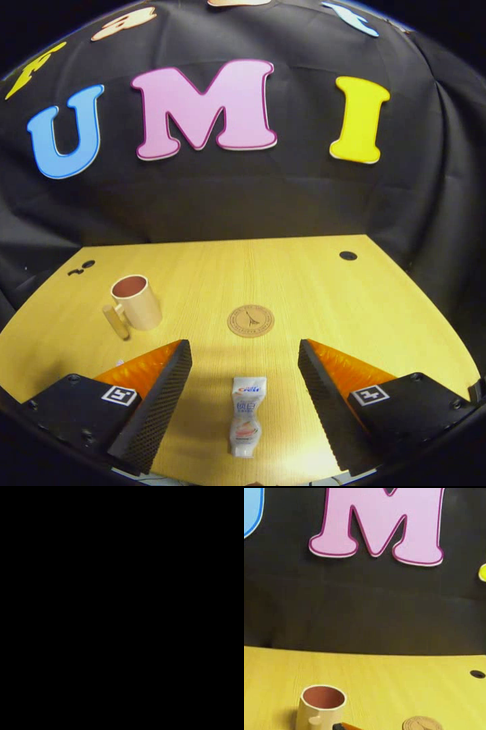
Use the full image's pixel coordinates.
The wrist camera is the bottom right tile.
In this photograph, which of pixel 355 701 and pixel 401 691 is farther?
pixel 401 691

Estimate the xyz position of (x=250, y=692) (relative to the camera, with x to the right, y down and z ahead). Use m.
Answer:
(-0.234, 0.205, 0.492)

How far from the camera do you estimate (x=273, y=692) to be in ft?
1.676

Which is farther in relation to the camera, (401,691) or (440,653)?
(440,653)

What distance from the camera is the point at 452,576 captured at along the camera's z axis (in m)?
0.721

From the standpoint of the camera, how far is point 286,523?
1.789ft

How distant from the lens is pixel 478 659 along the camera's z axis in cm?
88.4

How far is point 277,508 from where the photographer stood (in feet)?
1.720

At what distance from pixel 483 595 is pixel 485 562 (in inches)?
4.67

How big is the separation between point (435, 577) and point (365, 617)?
0.764 feet

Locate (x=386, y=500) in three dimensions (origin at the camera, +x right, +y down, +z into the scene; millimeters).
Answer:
(71, -287, 581)

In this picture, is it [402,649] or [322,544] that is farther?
[402,649]

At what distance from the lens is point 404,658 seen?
80.6 cm

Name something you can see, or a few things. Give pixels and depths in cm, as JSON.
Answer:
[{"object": "beige cup", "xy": [318, 716], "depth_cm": 36.6}]

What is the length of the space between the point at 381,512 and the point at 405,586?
0.222m

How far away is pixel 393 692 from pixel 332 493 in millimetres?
544

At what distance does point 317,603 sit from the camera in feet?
2.151

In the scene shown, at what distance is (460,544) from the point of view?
68.2cm
